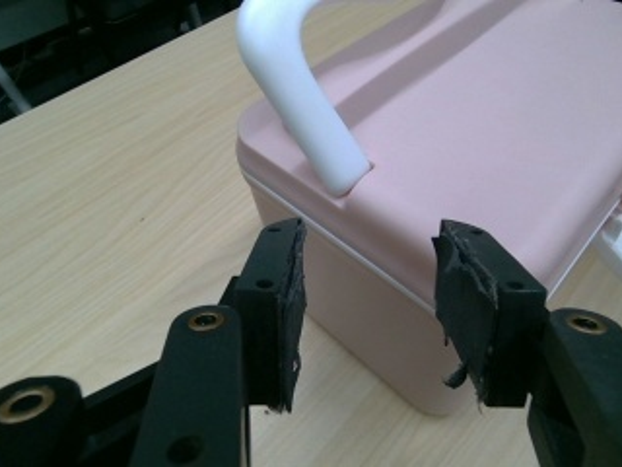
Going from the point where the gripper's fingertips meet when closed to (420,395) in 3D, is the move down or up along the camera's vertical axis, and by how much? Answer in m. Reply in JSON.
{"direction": "down", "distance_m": 0.083}

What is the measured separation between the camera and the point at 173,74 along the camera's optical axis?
1.704ft

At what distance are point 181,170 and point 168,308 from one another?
5.86 inches

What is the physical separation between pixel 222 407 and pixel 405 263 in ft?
0.384

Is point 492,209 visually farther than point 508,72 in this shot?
No

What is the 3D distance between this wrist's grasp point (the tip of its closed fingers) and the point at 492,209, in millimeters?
71

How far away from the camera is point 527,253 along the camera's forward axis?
0.463 feet

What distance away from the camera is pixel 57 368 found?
0.970 feet

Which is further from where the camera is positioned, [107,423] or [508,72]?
[508,72]

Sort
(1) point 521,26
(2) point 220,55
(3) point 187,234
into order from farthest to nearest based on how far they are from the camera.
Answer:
1. (2) point 220,55
2. (3) point 187,234
3. (1) point 521,26

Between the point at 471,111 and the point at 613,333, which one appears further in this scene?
the point at 471,111

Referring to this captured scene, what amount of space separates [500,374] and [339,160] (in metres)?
0.108

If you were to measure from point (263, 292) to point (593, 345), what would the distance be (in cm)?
5.2

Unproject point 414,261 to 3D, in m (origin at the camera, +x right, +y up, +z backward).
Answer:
(0.039, -0.010, -0.155)

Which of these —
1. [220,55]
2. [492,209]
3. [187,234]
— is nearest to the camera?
[492,209]

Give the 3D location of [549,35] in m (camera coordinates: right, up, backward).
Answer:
(0.129, 0.107, -0.220)

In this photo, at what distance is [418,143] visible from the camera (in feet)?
0.584

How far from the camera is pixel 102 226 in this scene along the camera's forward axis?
373mm

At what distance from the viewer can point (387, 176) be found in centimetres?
16.8

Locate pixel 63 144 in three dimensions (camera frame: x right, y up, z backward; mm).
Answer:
(-257, 92, -453)

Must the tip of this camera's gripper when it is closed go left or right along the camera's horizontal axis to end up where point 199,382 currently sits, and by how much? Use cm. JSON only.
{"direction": "left", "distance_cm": 3.2}

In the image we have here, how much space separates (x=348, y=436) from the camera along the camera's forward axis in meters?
0.245

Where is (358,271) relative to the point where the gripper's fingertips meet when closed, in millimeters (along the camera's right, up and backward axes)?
(5, -9, -75)

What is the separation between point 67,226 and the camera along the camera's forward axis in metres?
0.378

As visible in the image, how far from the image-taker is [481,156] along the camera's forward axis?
0.172 m

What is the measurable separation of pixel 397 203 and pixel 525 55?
0.404 ft

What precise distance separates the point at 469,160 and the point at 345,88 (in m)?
0.070
